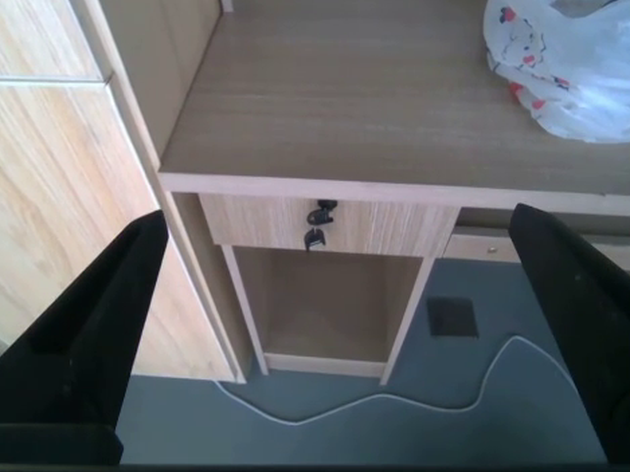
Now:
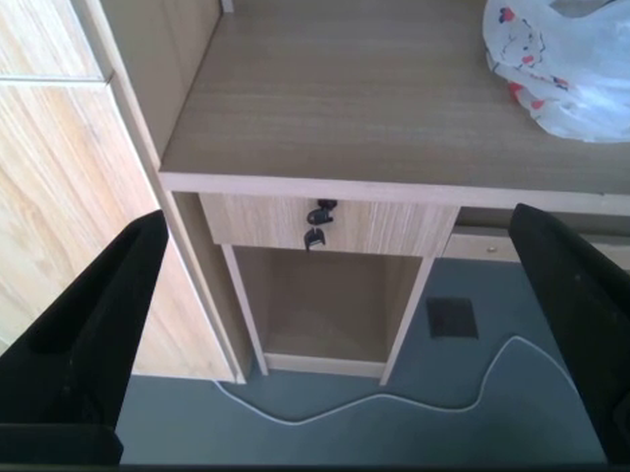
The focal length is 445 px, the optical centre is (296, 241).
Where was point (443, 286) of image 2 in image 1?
[444, 286]
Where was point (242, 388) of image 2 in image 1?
[243, 388]
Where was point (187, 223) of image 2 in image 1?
[187, 223]
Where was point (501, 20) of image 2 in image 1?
[502, 20]
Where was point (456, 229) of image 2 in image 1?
[456, 230]
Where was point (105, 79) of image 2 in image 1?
[104, 80]
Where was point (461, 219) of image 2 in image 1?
[461, 219]
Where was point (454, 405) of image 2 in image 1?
[455, 405]
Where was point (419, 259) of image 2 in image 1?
[420, 259]
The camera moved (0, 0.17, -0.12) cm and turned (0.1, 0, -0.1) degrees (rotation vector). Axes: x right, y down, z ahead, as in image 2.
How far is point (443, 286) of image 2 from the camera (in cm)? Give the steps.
Match in image 1: (444, 286)
Lens distortion: small
Corrected for the turn = (444, 286) rotated by (-0.1, 0, 0.1) degrees = (444, 287)
Disparity in x = 444 − 443 = 1 px, too small to triangulate
Estimated depth ≈ 120.4 cm
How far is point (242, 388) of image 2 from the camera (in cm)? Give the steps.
Match in image 1: (243, 388)
Lens distortion: small
Corrected for the turn = (243, 388) rotated by (-0.1, 0, 0.1) degrees = (243, 389)
Disparity in x = 243 − 242 = 1 px, too small to triangulate
Estimated depth ≈ 107.5 cm
